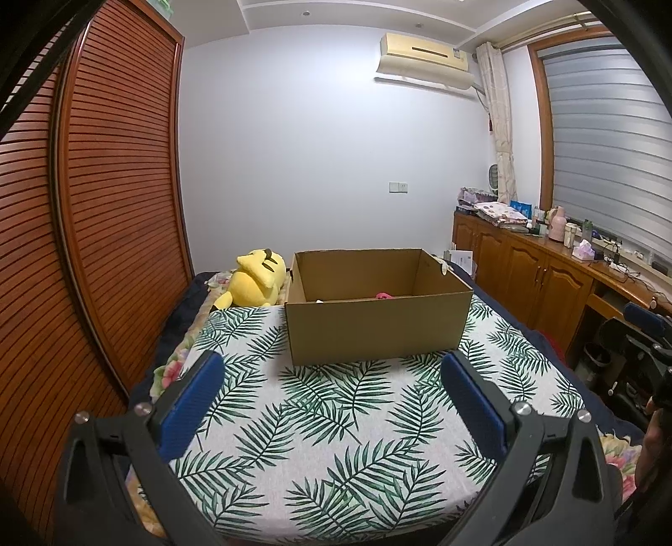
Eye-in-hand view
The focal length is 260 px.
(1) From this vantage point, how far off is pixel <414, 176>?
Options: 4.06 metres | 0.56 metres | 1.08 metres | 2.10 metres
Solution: 2.10 metres
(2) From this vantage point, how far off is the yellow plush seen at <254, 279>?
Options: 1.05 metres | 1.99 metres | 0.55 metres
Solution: 1.05 metres
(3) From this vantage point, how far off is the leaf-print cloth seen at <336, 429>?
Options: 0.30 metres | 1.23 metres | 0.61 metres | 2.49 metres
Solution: 0.30 metres
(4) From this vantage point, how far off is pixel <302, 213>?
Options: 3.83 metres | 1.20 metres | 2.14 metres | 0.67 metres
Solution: 2.14 metres
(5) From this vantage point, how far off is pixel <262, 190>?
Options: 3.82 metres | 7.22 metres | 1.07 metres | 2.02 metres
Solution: 2.02 metres
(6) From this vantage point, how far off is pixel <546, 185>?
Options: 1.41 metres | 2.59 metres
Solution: 1.41 metres
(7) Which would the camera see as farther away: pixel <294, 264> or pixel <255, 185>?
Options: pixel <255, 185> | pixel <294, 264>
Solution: pixel <255, 185>
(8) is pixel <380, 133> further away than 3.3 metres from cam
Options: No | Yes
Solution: No
